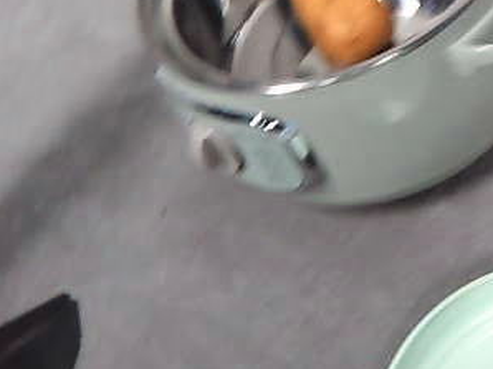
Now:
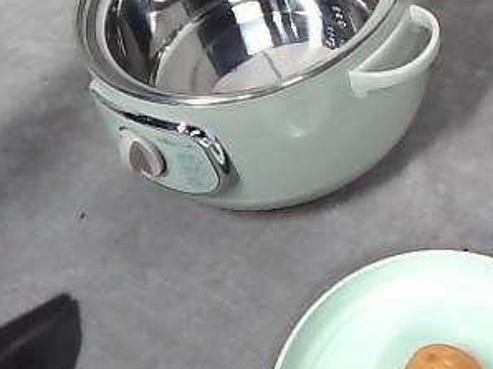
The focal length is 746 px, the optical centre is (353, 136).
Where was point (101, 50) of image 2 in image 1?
[168, 36]
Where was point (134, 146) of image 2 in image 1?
[205, 143]
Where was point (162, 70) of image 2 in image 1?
[239, 53]
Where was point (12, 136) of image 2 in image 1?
[91, 127]
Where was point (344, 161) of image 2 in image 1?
[449, 149]
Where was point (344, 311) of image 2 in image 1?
[456, 329]
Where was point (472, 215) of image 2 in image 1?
out of view
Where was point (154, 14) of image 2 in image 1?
out of view
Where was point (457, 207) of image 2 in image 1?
out of view
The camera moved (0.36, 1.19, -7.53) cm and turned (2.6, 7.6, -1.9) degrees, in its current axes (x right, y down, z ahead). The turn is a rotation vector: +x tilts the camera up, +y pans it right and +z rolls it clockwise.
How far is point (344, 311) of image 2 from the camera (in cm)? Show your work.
In image 1: (456, 329)
Lens distortion: small
Without the rotation = (456, 329) rotated by (-2.6, -7.6, 1.9) degrees = (350, 365)
Disparity in y = 365 - 311 = 54 px
Pixels from centre = 365 - 136 = 229 px
Depth = (focal length * move down - pixels from centre * move ahead) / disparity = (746 * 1.19 - 229 * (-7.53)) / 54 = (887.74 - (-1724.37)) / 54 = 2612.11 / 54 = 48.4 cm
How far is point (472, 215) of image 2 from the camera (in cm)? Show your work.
In image 1: out of view, so can't triangulate
Depth by eye ~ 52.9 cm
